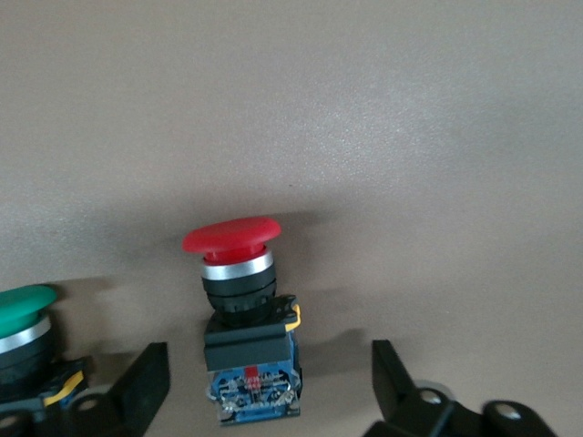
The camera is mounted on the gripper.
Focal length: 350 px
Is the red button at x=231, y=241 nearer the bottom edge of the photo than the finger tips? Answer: no
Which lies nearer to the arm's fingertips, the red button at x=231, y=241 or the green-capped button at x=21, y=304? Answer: the red button
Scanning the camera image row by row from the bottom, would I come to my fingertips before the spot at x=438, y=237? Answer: yes
